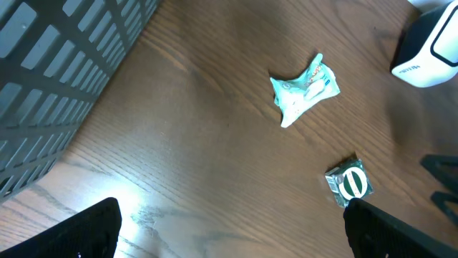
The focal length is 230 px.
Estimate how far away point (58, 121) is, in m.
0.228
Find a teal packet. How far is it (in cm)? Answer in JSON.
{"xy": [301, 92], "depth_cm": 35.3}
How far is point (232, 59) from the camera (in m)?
0.366
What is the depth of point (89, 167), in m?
0.317
